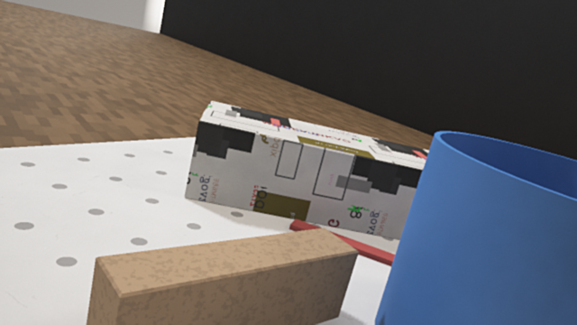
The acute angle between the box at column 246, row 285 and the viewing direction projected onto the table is 47 degrees.
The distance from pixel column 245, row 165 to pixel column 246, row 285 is 13.8 cm.
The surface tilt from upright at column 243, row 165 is 0 degrees.
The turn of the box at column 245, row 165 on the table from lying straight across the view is 4 degrees.
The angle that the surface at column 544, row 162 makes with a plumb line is 0 degrees.
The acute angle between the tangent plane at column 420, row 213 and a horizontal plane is 90 degrees.
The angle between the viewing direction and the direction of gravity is 75 degrees.
